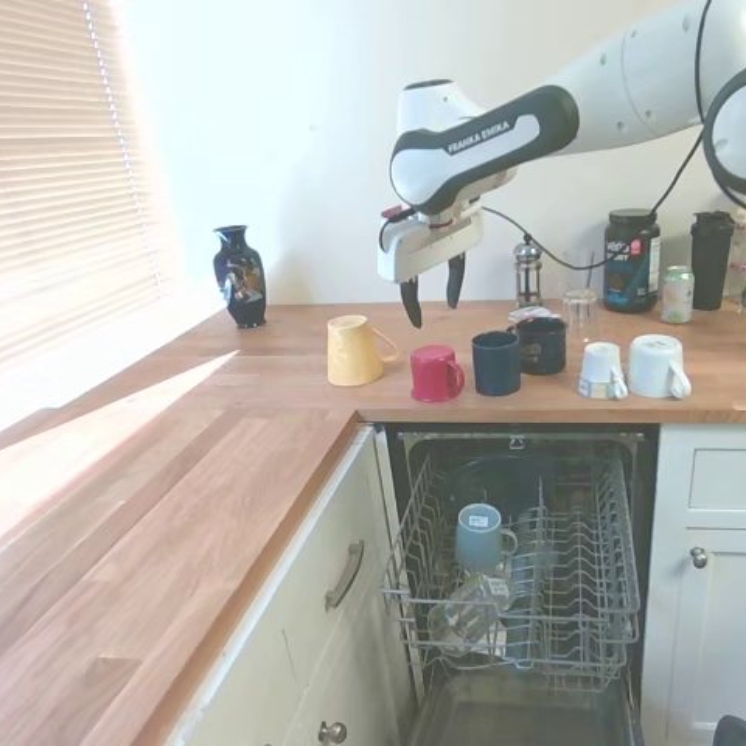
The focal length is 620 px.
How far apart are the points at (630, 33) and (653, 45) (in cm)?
4.5
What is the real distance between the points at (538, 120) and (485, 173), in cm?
8.5
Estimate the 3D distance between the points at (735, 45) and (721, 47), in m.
0.011
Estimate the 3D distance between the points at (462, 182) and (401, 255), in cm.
20.0
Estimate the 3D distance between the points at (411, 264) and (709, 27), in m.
0.486
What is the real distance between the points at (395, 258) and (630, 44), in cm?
41.0
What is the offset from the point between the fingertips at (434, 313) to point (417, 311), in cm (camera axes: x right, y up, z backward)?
-2.4, -0.3, 5.4
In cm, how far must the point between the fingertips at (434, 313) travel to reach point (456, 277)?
6.8
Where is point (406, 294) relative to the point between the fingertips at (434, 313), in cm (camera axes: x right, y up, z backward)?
-4.0, 2.2, 6.6
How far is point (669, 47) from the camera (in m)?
0.542
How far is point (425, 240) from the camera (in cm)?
90.0
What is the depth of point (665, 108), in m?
0.571
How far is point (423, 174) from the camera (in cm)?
71.1
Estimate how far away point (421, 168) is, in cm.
70.9
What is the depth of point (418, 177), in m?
0.715
